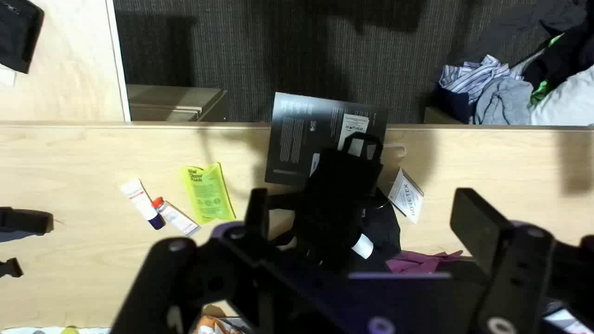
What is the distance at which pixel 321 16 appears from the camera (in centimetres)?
113.5

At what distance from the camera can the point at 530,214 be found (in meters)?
0.542

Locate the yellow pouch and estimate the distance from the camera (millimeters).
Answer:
[209, 192], 494 millimeters

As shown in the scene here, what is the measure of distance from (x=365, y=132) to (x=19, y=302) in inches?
25.83

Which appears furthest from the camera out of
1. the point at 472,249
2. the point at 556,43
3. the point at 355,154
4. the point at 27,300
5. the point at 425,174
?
the point at 556,43

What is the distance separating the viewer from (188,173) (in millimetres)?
490

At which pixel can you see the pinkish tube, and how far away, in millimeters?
(178, 218), 522 millimeters

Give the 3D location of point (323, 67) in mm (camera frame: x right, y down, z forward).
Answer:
(88, -355, 1204)

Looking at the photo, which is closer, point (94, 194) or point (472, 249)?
point (472, 249)

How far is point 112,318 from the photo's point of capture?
61.8 cm

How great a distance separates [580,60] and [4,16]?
1.401m

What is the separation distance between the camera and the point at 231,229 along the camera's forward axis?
0.379 feet

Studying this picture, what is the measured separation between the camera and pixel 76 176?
50.1cm

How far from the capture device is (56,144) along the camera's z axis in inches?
18.92

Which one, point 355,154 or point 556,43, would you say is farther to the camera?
point 556,43

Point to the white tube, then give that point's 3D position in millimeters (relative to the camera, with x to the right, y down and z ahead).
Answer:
[139,199], at (-234, 46, 502)

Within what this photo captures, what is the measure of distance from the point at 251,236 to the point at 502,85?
1.200m

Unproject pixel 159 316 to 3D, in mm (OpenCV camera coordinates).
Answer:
(-32, 35, 79)

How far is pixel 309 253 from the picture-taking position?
1.704 ft

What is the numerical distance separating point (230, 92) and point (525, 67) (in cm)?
102.3
